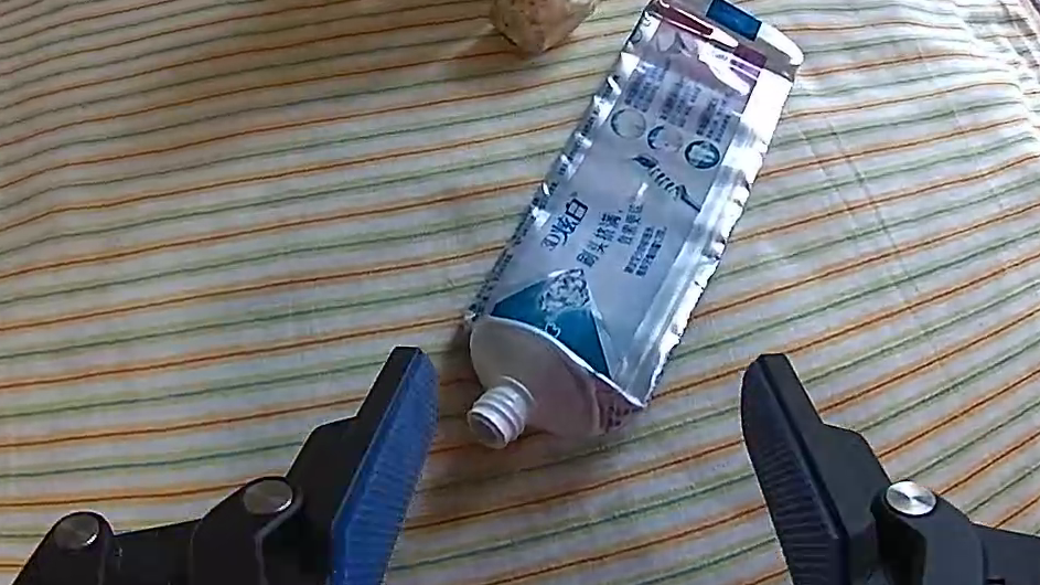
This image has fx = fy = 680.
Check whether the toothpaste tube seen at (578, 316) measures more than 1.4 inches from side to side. Yes.
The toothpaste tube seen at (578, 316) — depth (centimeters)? 16.9 centimeters.
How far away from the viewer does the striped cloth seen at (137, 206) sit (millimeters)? 181 millimeters.
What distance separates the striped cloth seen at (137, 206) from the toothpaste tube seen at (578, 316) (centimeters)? 14.3 centimeters.
